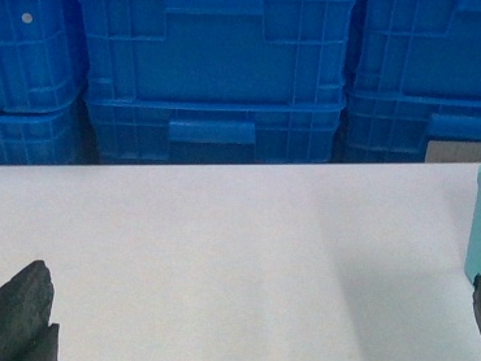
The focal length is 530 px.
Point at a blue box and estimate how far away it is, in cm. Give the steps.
Position in the image: (237, 33)
Endpoints: (84, 8), (350, 12)
Span in the image = sqrt((350 - 84)^2 + (12 - 8)^2) = 266 px
Physical span ≈ 28.8 cm
Distance = focal length * physical span / span in the image = 530 * 28.8 / 266 = 57.4 cm
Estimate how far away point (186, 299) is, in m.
0.427
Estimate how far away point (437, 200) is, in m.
0.545
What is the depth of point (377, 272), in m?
0.455
